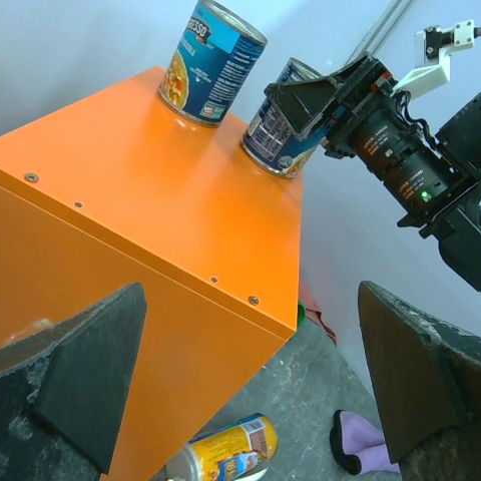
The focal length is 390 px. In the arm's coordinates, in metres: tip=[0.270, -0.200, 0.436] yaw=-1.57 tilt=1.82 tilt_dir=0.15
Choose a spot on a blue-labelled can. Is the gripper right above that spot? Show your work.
Blue-labelled can: at (271, 144)
Going straight down, the gripper lands at: (166, 399)
Gap right in the picture: about 0.049 m
Gap up in the picture: about 0.316 m
Picture right, in the arm's axes = (cos(yaw), sin(yaw)) = (cos(-1.57), sin(-1.57)) = (0.001, -1.000)
Picture up, in the arm's axes = (-sin(yaw), cos(yaw)) = (1.000, 0.001)
Move = gap right * picture right + gap up * picture up = 0.049 * (0.001, -1.000) + 0.316 * (1.000, 0.001) = (0.316, -0.049) m
Goal = tip + move = (0.270, -0.200) + (0.316, -0.049) = (0.586, -0.249) m
Length of the move = sqrt(0.316^2 + (-0.049)^2) = 0.320 m
Lined up (within 0.02 m)? 0.320 >= 0.02, so no
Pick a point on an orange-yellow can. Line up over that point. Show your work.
Orange-yellow can: at (221, 455)
Going straight down, the gripper lands at: (166, 399)
Gap right in the picture: about 0.168 m
Gap up in the picture: about 0.142 m, after correcting for the viewing angle (in raw pixels, the point is below the landing spot)
Picture right, in the arm's axes = (cos(yaw), sin(yaw)) = (cos(-1.57), sin(-1.57)) = (0.001, -1.000)
Picture up, in the arm's axes = (-sin(yaw), cos(yaw)) = (1.000, 0.001)
Move = gap right * picture right + gap up * picture up = 0.168 * (0.001, -1.000) + 0.142 * (1.000, 0.001) = (0.142, -0.168) m
Goal = tip + move = (0.270, -0.200) + (0.142, -0.168) = (0.412, -0.368) m
Length of the move = sqrt(0.142^2 + (-0.168)^2) = 0.220 m
Lined up already (within 0.02 m)? 0.220 >= 0.02, so no
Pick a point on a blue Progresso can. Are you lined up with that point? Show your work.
Blue Progresso can: at (219, 49)
Going straight down, the gripper lands at: (166, 399)
Gap right in the picture: about -0.047 m, after correcting for the viewing angle (in raw pixels, the point is right of the landing spot)
Gap up in the picture: about 0.329 m
Picture right, in the arm's axes = (cos(yaw), sin(yaw)) = (cos(-1.57), sin(-1.57)) = (0.001, -1.000)
Picture up, in the arm's axes = (-sin(yaw), cos(yaw)) = (1.000, 0.001)
Move = gap right * picture right + gap up * picture up = -0.047 * (0.001, -1.000) + 0.329 * (1.000, 0.001) = (0.329, 0.047) m
Goal = tip + move = (0.270, -0.200) + (0.329, 0.047) = (0.599, -0.153) m
Length of the move = sqrt(0.329^2 + 0.047^2) = 0.332 m
Lined up (within 0.02 m)? 0.332 >= 0.02, so no
